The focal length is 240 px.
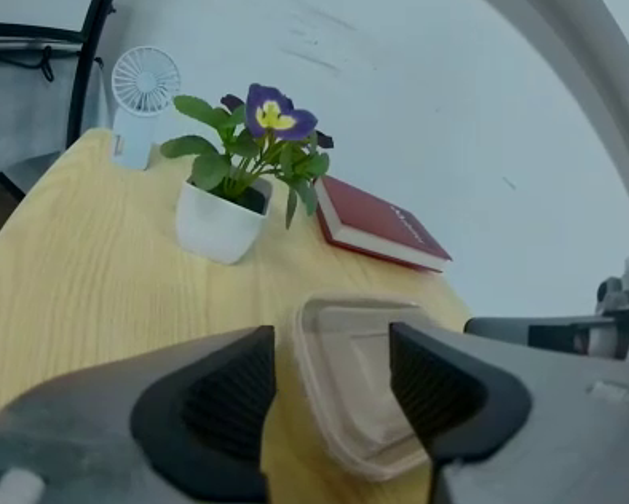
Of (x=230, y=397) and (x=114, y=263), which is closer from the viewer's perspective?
(x=230, y=397)

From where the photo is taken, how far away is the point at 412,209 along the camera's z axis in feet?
1.94

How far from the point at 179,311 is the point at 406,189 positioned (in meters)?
0.55

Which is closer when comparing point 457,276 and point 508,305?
point 457,276

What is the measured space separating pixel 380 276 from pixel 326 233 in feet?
0.31

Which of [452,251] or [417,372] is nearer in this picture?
[417,372]

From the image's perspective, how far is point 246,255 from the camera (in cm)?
23.1

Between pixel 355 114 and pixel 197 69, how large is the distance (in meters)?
0.39

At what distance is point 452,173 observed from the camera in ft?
1.73

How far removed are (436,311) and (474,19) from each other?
24.73 inches

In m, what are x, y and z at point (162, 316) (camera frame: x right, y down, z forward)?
(-0.100, 0.046, 0.148)

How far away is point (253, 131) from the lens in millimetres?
117

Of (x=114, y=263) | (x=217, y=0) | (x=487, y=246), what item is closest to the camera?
(x=114, y=263)

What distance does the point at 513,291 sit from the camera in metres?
0.75

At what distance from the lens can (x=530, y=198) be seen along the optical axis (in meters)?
0.55

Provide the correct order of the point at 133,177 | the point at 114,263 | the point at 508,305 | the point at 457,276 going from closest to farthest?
the point at 114,263 < the point at 133,177 < the point at 457,276 < the point at 508,305

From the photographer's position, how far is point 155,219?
199mm

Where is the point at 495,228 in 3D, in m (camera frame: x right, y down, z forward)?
(0.540, -0.049, 0.610)

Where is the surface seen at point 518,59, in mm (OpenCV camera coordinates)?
(500, -443, 346)

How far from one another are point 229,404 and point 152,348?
0.08 meters

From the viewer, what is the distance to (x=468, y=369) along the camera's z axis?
0.07 metres

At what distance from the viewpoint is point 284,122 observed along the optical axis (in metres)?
0.13

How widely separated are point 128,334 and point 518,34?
83.9cm
